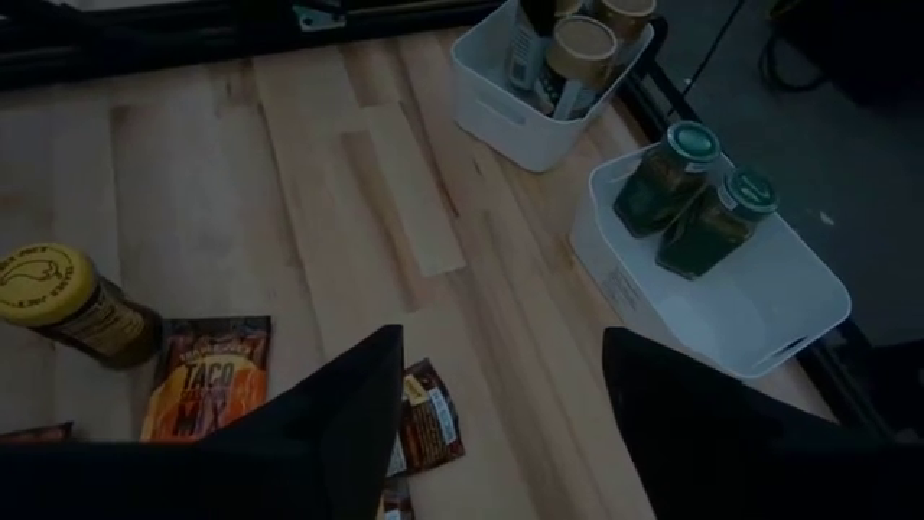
Is the right half of the image free of the yellow lid?
(A) yes
(B) no
-> A
A robot reported the green jar at (669,181) as the more distant object compared with the yellow lid. Was that report accurate?
(A) no
(B) yes
-> B
If someone said the yellow lid is nearer the camera than the green jar at (669,181), would they be wrong or right?
(A) wrong
(B) right
-> B
Suppose you trimmed away the right half of the picture. Would most of the yellow lid remain?
(A) yes
(B) no
-> A
If the green jar at (669,181) were shoved sideways into the orange-and-brown foil packet at (210,380), which side of the green jar at (669,181) would take the hit, left or right, as the camera sees it?
(A) right
(B) left
-> B
Does hugging the right side of the frame give less or more clearance from the green jar at (669,181) than hugging the left side?
(A) more
(B) less
-> B
